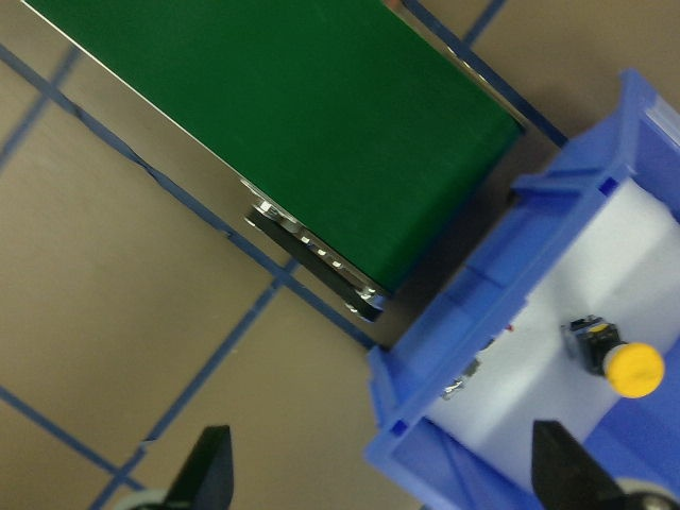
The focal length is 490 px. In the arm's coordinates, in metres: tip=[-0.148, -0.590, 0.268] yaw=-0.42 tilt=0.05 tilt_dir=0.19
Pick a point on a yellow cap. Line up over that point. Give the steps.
Yellow cap: at (633, 366)
Spot straight below the gripper: (348, 309)
Error right in the image ~ 0.212 m
Error up in the image ~ -0.048 m
Image right, in the arm's axes = (cos(yaw), sin(yaw)) = (cos(-0.42), sin(-0.42)) = (0.913, -0.408)
Image up, in the arm's axes = (-sin(yaw), cos(yaw)) = (0.408, 0.913)
Move = error right * image right + error up * image up = 0.212 * (0.913, -0.408) + (-0.048) * (0.408, 0.913) = (0.174, -0.130) m
Goal = tip + move = (-0.148, -0.590) + (0.174, -0.130) = (0.026, -0.720) m
Length of the move = sqrt(0.174**2 + (-0.130)**2) = 0.217 m
Lined up before moving (within 0.02 m)? 0.217 >= 0.02, so no
